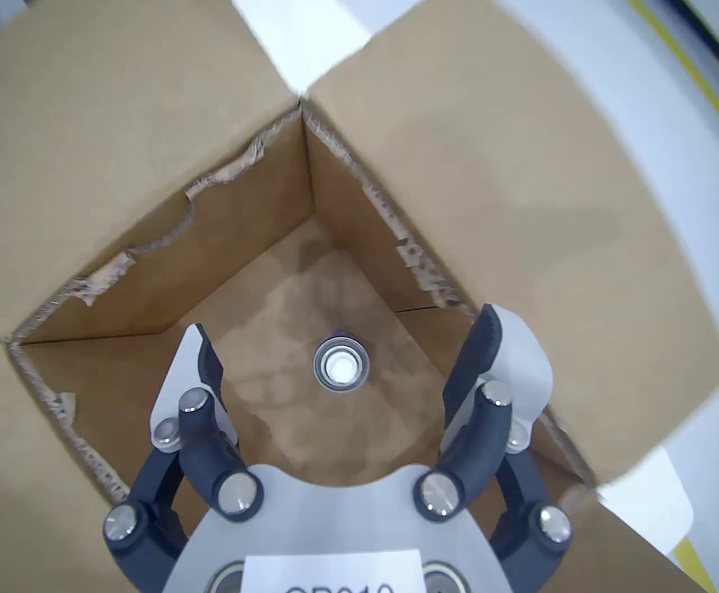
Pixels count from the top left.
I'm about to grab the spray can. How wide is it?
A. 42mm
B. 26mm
A.
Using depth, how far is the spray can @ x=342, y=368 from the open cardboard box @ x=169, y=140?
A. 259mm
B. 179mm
B.
